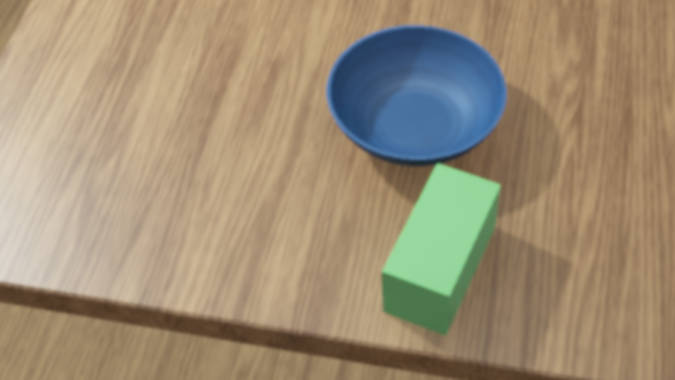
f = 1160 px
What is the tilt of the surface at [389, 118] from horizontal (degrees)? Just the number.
0
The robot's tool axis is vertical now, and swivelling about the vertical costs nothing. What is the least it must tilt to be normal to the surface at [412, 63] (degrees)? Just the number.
45
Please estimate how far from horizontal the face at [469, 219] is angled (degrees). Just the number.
0
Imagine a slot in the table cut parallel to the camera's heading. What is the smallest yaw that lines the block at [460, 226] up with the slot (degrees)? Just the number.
27
